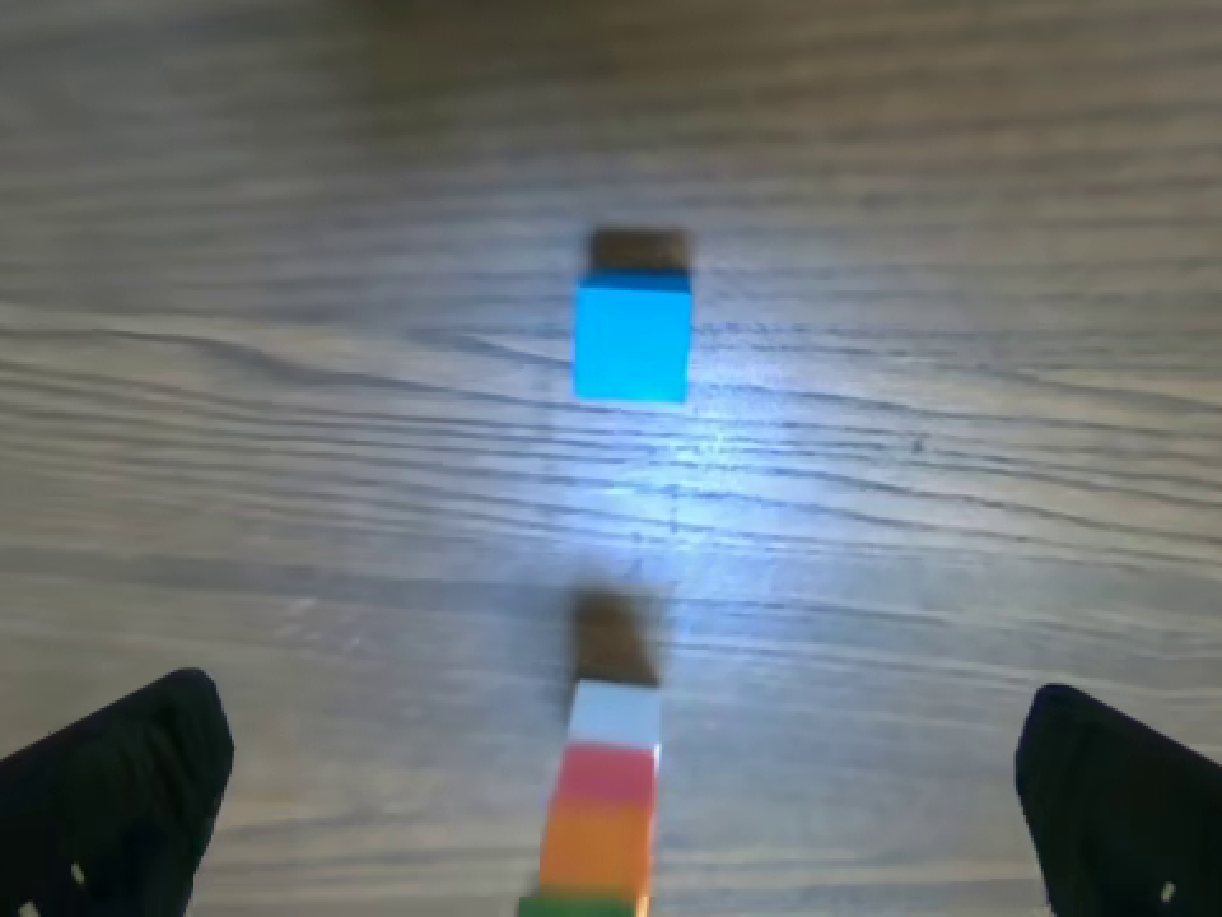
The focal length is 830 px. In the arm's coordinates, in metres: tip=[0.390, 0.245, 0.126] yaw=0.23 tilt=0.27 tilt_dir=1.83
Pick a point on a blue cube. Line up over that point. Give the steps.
Blue cube: at (635, 304)
Going straight down, the gripper lands at: (665, 405)
Error right in the picture ≈ -0.005 m
Error up in the picture ≈ 0.031 m
Picture right, in the arm's axes = (cos(yaw), sin(yaw)) = (cos(0.23), sin(0.23)) = (0.974, 0.228)
Picture up, in the arm's axes = (-sin(yaw), cos(yaw)) = (-0.228, 0.974)
Move = error right · picture right + error up · picture up = -0.005 · (0.974, 0.228) + 0.031 · (-0.228, 0.974) = (-0.012, 0.029) m
Target = tip + move = (0.390, 0.245) + (-0.012, 0.029) = (0.378, 0.274) m
Length of the move = √((-0.012)² + 0.029²) = 0.031 m
Lined up before moving (within 0.02 m)? 0.031 ≥ 0.02, so no
